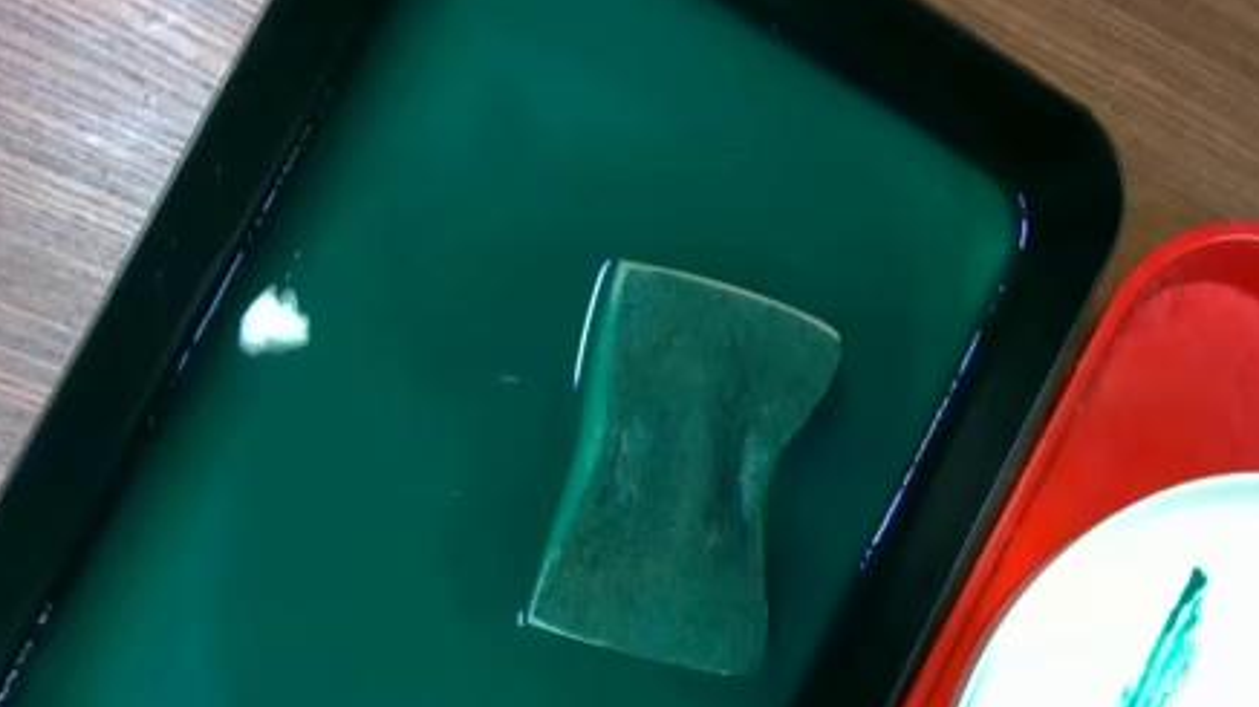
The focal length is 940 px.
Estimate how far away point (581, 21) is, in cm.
23.3
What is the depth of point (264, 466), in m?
0.22
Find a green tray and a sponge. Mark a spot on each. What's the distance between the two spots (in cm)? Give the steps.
Green tray: at (148, 512), depth ~ 21.9 cm
Sponge: at (680, 466), depth ~ 21.8 cm
Offset in the image plane ~ 12.5 cm
Depth offset = 21.9 - 21.8 = 0.1 cm
Distance = sqrt(offset in the image plane**2 + depth offset**2) = sqrt(12.5**2 + 0.1**2) = 12.5 cm
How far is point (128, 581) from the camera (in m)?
0.22
